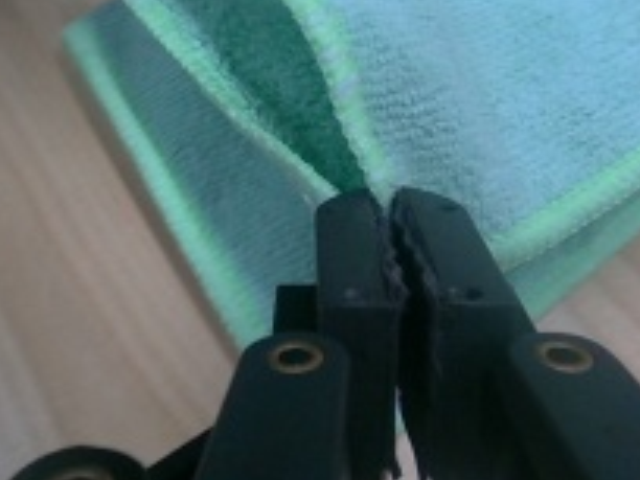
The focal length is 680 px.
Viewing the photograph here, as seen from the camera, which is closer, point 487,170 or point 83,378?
point 487,170

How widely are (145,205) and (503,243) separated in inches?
3.59

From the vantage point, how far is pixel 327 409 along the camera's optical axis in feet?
0.207

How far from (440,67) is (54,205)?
100 mm

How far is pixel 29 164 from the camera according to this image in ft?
0.555

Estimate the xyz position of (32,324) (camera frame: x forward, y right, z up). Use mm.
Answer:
(152, -63, -19)

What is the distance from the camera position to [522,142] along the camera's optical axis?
11.9 centimetres

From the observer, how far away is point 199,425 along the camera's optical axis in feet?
0.467

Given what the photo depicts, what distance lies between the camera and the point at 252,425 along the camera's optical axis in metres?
0.061

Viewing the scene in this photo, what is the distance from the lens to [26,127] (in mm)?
174

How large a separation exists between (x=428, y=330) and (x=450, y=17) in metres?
0.079

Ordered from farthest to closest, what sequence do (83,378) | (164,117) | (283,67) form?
(164,117)
(83,378)
(283,67)

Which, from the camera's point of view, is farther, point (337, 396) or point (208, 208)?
point (208, 208)

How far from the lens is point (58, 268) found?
0.516ft

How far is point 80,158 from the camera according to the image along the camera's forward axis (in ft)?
0.557

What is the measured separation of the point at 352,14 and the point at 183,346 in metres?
0.081

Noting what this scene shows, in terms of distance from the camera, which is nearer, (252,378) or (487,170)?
(252,378)

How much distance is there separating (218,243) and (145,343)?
27 mm

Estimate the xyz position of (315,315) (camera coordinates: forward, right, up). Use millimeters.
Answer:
(83, -1, -9)

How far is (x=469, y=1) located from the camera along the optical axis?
139mm

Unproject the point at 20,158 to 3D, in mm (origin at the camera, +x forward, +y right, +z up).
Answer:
(170, -75, 21)

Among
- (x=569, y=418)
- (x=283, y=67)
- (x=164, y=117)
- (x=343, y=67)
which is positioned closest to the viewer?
(x=569, y=418)
